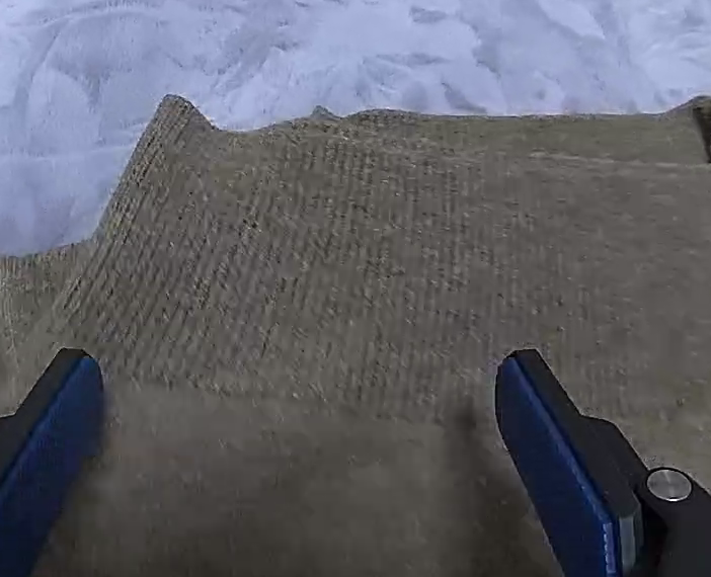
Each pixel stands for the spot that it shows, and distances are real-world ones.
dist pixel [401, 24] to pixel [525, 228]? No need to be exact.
8 cm

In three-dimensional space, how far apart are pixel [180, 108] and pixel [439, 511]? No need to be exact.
12 cm

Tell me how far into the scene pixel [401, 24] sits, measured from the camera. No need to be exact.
18 cm

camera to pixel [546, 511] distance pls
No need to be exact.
10 cm

